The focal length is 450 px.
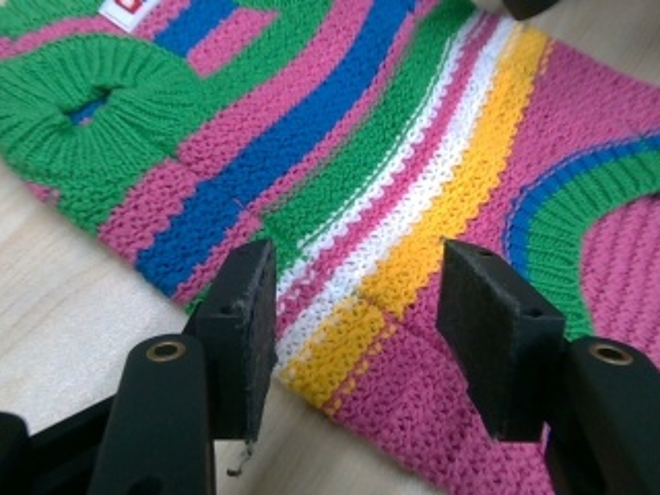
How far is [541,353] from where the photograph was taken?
7.0 centimetres

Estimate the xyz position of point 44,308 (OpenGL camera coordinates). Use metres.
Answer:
(-0.077, -0.017, -0.119)

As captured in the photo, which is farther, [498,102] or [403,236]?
[498,102]

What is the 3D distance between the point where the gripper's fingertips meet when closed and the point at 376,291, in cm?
1.1

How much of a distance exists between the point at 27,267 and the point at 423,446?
117 millimetres

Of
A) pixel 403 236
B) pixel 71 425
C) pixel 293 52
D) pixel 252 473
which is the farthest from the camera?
pixel 293 52

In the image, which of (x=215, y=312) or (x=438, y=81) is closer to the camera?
(x=215, y=312)

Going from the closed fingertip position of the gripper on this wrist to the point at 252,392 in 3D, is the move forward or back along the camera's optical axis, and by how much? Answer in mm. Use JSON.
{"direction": "back", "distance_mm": 40}

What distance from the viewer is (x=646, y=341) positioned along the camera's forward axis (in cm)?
13.3

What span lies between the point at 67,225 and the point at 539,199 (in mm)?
145

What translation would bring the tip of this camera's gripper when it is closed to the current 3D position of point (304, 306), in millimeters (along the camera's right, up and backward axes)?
(-14, -8, -6)

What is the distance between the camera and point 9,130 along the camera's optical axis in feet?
0.40

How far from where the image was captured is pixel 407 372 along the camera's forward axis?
4.55 inches

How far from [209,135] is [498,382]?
101 mm

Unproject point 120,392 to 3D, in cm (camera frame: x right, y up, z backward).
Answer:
(-2.7, -1.9, -5.7)

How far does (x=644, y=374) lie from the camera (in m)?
0.06

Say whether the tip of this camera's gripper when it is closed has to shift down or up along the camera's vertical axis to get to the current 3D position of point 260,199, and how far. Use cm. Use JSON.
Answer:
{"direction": "up", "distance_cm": 2.2}

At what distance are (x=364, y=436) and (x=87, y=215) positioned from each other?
0.09 m

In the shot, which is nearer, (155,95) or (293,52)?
(155,95)

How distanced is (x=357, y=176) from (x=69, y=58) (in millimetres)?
100

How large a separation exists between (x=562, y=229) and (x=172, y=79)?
131 millimetres

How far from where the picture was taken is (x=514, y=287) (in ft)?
0.25

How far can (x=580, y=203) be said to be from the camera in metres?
0.15

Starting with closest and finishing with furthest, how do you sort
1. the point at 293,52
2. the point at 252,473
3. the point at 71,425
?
the point at 71,425 → the point at 252,473 → the point at 293,52

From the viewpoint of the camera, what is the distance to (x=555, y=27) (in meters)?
0.19

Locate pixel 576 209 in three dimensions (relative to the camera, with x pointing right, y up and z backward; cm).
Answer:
(7.9, 1.2, -14.5)

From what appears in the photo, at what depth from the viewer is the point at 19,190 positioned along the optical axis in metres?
0.13
